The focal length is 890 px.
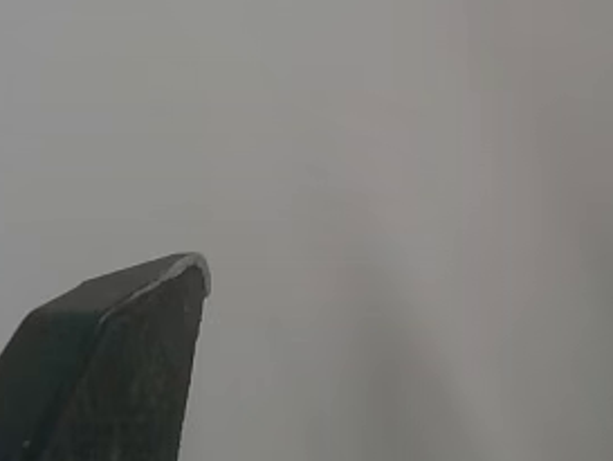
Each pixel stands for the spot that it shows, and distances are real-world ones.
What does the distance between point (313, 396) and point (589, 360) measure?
4.5cm

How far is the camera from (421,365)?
0.473 feet

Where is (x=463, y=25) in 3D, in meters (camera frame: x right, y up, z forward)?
(0.029, 0.038, 0.159)

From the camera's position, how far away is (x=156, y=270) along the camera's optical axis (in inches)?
3.75

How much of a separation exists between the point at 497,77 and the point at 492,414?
59 millimetres

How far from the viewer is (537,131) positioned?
0.15m

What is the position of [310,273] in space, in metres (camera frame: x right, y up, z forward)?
(0.001, -0.007, 0.155)

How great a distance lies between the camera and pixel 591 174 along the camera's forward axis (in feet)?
0.47

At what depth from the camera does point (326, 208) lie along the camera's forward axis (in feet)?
0.52

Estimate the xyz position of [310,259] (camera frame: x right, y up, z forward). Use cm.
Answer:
(0.1, -0.5, 15.6)

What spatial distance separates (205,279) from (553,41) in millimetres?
81

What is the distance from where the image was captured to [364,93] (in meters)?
0.16

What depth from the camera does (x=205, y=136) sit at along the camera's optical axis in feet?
0.56

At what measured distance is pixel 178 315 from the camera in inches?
3.81

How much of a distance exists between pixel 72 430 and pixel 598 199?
0.10 m

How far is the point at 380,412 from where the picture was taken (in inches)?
5.67

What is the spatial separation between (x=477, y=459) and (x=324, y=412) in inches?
1.03
